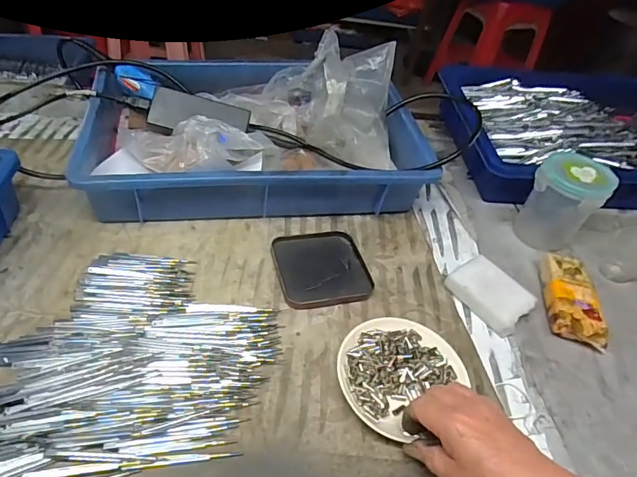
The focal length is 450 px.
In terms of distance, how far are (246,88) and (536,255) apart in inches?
17.94

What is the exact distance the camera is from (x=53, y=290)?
436 millimetres

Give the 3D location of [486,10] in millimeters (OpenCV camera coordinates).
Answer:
(642, -880, 1789)

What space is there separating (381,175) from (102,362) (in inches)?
14.01

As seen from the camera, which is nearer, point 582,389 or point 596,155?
point 582,389

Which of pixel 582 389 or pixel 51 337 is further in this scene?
pixel 582 389

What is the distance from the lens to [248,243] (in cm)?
52.9

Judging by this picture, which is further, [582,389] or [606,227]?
[606,227]

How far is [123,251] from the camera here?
1.599 feet

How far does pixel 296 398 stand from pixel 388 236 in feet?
0.81

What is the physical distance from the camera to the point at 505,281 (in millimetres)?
515

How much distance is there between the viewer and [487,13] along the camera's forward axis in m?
1.79

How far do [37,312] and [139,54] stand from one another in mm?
1640

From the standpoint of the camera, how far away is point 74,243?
48.4 centimetres

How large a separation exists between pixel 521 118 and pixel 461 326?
34.8cm

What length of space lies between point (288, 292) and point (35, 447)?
0.27m

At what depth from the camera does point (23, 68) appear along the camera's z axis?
0.97 metres

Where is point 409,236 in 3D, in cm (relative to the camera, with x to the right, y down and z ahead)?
(11.3, -0.2, 57.4)

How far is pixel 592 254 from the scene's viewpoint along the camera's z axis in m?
0.60

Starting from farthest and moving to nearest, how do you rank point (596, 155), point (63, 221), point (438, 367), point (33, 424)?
point (596, 155)
point (63, 221)
point (438, 367)
point (33, 424)

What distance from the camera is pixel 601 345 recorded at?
1.588 ft

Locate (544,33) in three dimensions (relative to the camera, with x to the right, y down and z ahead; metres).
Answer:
(0.880, -0.804, 1.840)

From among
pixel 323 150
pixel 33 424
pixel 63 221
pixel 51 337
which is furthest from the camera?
pixel 323 150
